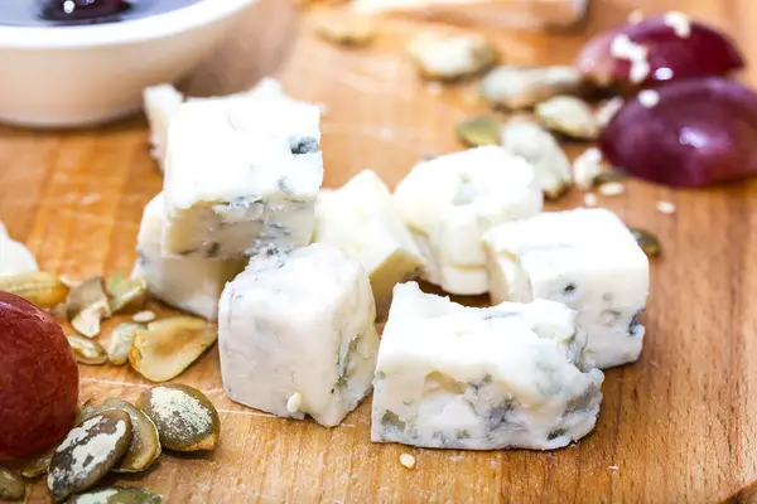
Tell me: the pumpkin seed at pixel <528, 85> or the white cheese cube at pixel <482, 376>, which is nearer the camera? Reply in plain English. Of the two, the pumpkin seed at pixel <528, 85> and the white cheese cube at pixel <482, 376>, the one nearest the camera is the white cheese cube.
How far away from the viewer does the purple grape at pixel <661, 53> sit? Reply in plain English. The distance from the camera to the purple grape at pixel <661, 53> is 25.2 centimetres.
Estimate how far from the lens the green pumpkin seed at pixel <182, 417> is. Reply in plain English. By my estimate, the green pumpkin seed at pixel <182, 417> is 19.7 centimetres from the camera.
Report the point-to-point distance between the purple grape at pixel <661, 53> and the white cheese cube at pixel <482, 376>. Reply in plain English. The purple grape at pixel <661, 53> and the white cheese cube at pixel <482, 376> sit about 8.3 centimetres from each other.
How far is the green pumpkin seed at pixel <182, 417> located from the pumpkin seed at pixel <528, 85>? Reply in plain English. The distance separating the green pumpkin seed at pixel <182, 417> and the pumpkin seed at pixel <528, 85> is roughly 8.7 centimetres.
